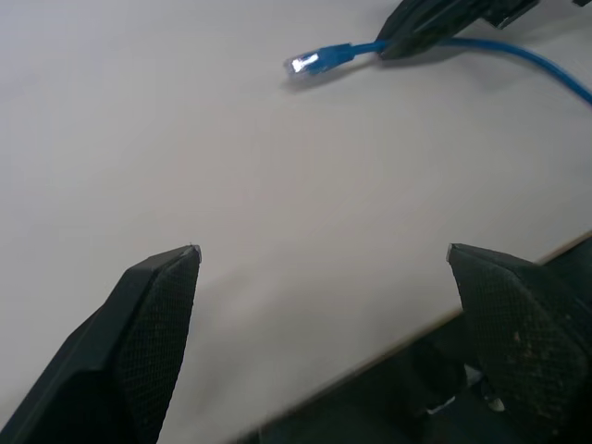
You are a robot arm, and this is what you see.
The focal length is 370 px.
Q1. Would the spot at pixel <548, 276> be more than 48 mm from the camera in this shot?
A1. yes

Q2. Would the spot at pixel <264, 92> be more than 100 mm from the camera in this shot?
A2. yes

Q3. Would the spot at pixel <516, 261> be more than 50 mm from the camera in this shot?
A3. yes

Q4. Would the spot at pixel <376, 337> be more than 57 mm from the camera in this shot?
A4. yes

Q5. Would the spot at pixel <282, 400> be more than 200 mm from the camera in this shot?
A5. no

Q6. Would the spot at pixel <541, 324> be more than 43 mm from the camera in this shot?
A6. yes

